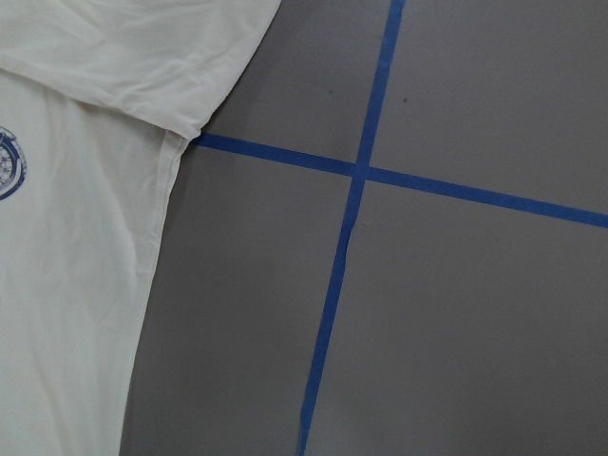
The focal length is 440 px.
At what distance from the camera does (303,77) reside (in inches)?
12.36

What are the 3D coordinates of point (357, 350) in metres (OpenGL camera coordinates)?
(0.040, -0.095, -0.337)

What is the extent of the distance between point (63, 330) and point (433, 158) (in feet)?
0.982

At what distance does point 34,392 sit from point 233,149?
0.232 m

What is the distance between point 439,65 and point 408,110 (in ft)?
0.129

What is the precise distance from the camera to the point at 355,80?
31.6cm

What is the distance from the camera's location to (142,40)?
30.0 centimetres

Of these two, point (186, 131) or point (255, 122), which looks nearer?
point (186, 131)

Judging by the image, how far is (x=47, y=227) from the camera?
30.6cm

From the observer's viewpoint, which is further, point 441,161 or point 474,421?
point 474,421

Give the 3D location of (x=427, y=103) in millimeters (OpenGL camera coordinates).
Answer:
(89, 90, -320)

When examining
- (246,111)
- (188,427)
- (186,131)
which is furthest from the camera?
(188,427)

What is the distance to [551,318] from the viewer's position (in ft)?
1.125

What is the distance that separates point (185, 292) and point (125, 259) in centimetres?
4.8

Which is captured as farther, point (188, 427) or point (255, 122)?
point (188, 427)

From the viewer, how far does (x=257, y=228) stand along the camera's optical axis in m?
0.323

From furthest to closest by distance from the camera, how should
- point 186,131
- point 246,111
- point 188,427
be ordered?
point 188,427
point 246,111
point 186,131

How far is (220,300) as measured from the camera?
1.074 feet

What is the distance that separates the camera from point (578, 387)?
35.0cm

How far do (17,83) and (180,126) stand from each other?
4.65 inches

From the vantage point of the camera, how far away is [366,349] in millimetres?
337

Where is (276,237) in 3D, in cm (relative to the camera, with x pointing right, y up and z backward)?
(-2.1, -0.8, -32.5)

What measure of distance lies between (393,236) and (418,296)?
0.167 ft
